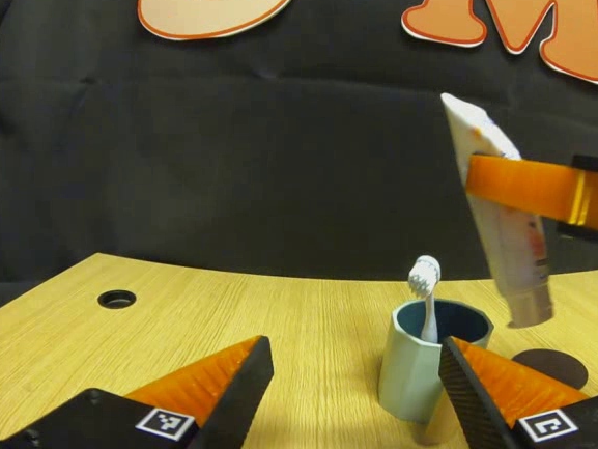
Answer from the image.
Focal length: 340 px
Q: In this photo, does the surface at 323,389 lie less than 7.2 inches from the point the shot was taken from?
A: no
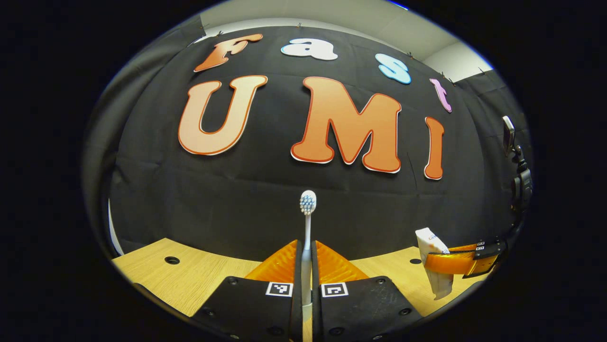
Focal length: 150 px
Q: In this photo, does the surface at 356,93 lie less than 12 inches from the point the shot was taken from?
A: no
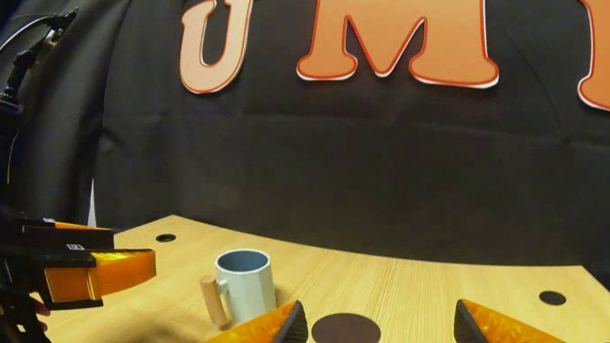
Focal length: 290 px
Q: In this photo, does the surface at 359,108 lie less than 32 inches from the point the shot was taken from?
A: yes
